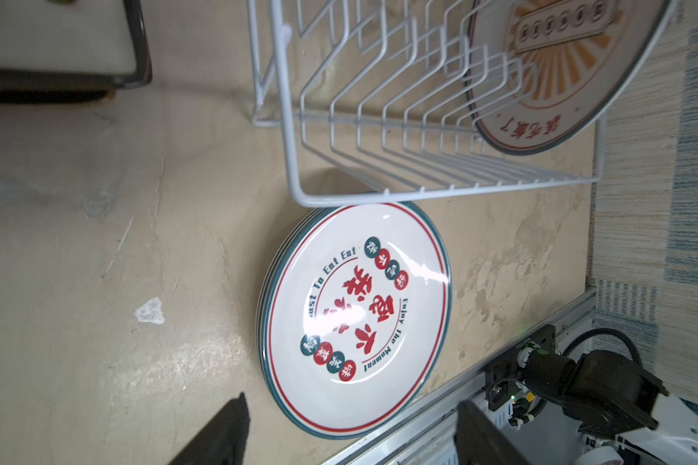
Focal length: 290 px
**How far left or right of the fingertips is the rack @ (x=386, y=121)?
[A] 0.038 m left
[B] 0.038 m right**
[B] 0.038 m right

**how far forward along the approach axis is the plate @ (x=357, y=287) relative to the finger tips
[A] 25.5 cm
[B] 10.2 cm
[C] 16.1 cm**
[C] 16.1 cm

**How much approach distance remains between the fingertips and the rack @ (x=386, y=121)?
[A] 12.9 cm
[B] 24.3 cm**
[B] 24.3 cm

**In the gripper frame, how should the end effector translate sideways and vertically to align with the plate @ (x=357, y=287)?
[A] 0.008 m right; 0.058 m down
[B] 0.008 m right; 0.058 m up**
[A] 0.008 m right; 0.058 m down

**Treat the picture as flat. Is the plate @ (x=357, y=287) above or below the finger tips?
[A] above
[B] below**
[A] above

